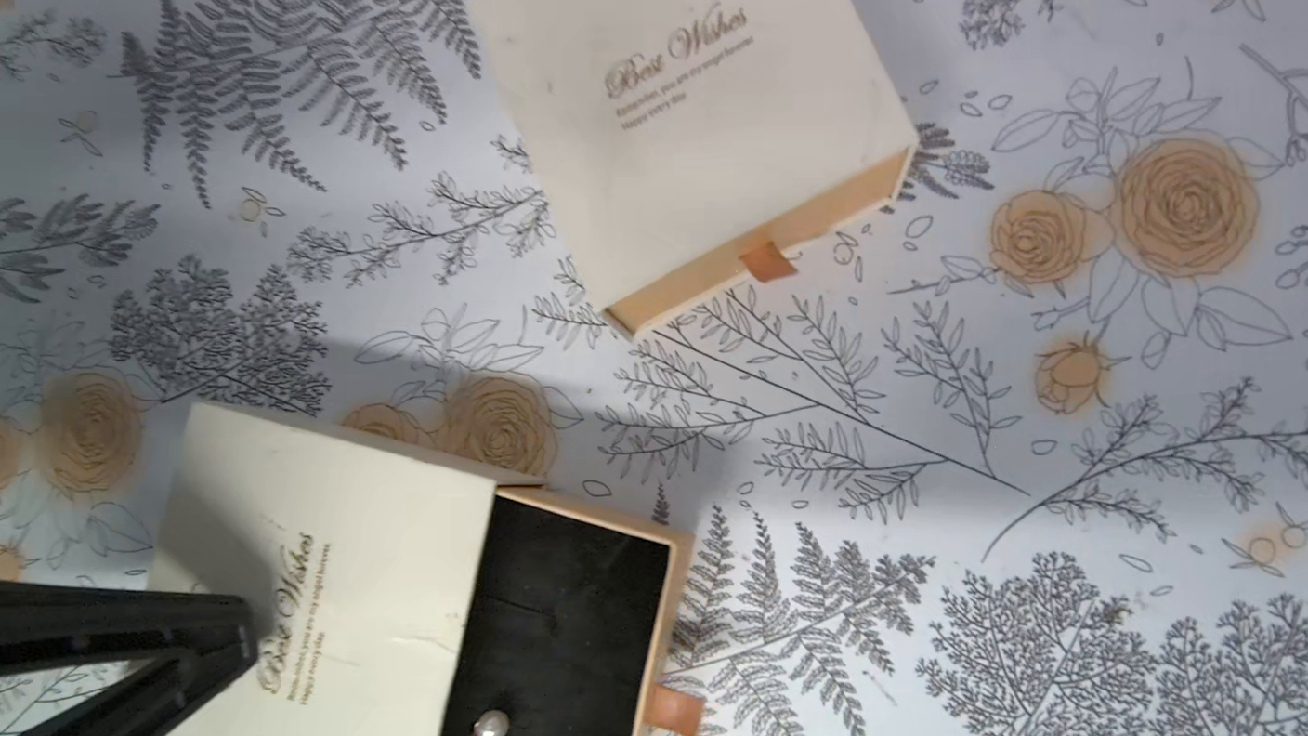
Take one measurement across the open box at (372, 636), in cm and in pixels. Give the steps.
Actual size ≈ 14.5 cm
Edge pixels: (151, 572), (664, 722)
Apparent size = sqrt((664 - 151)^2 + (722 - 572)^2) = 534 px
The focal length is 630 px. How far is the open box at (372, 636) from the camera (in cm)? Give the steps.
Depth = focal length * actual size / apparent size = 630 * 14.5 / 534 = 17.1 cm
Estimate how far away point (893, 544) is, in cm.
18.3
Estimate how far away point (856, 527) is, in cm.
18.5
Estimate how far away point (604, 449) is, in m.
0.195
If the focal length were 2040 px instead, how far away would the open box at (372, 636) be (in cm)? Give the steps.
Depth = focal length * actual size / apparent size = 2040 * 14.5 / 534 = 55.4 cm
